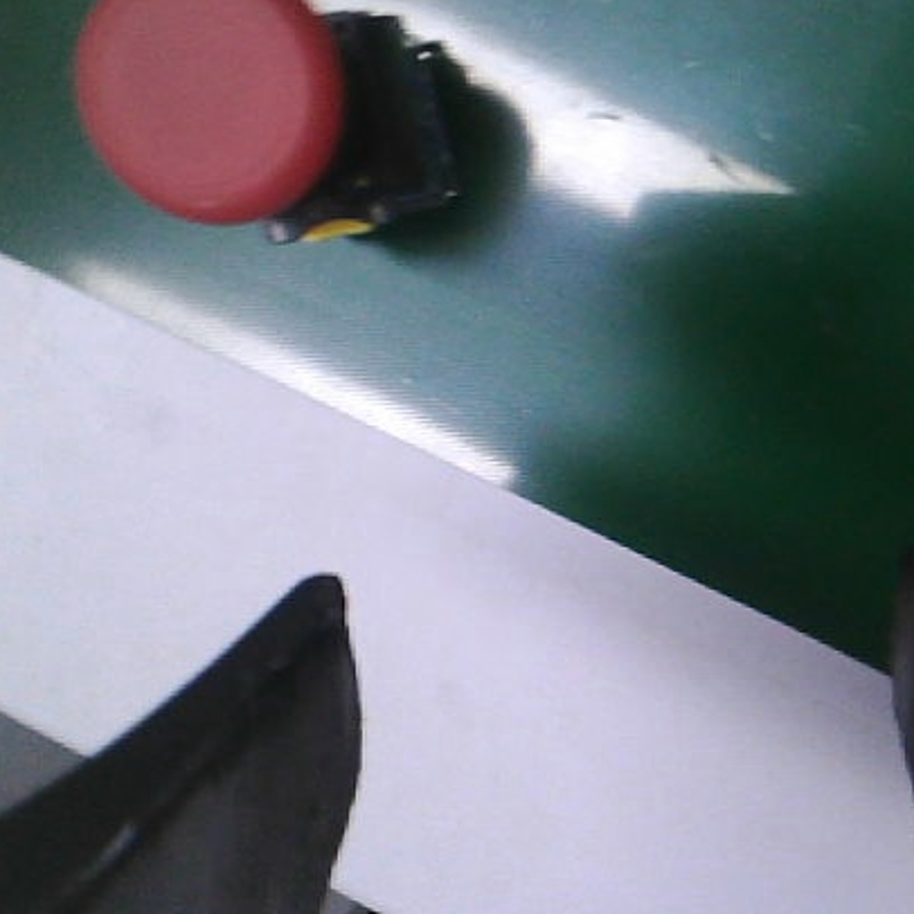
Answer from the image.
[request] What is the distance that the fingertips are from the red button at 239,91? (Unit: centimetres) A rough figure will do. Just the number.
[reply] 10
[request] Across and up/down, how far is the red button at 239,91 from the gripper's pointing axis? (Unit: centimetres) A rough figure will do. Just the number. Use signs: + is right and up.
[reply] -6, 5
